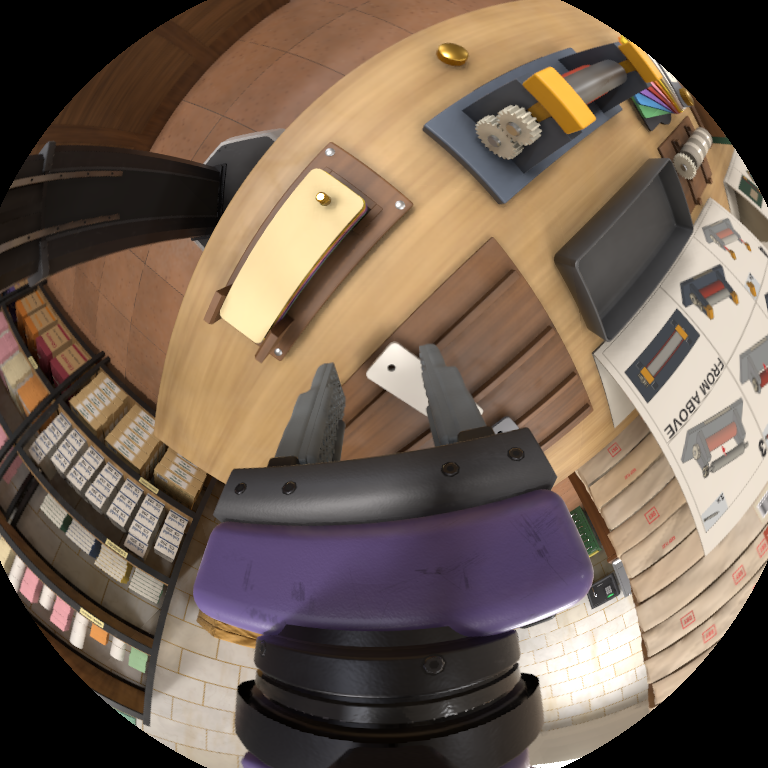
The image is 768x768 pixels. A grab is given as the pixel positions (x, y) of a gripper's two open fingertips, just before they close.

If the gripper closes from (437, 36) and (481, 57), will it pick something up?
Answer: No

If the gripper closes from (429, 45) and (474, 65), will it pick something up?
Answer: Yes

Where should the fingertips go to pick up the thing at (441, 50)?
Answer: [[422, 48], [477, 67]]

